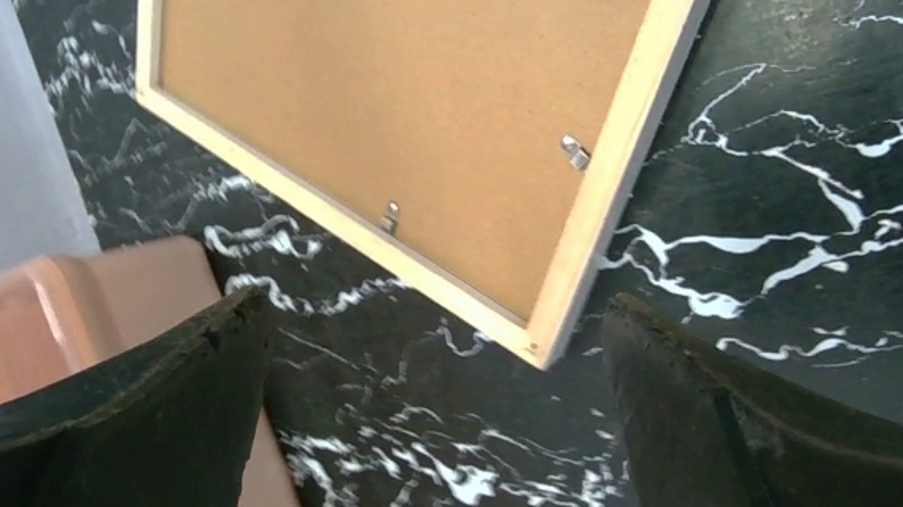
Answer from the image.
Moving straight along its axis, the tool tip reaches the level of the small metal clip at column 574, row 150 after 5.1 inches.
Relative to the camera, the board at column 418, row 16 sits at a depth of 12.8 inches.
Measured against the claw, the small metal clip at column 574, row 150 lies right.
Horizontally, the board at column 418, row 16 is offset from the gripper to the left.
